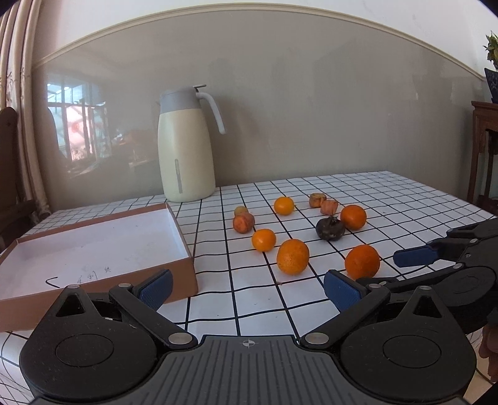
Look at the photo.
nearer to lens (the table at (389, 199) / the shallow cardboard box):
The shallow cardboard box
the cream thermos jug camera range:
0.49 m
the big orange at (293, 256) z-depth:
0.24 m
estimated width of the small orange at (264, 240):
0.03 m
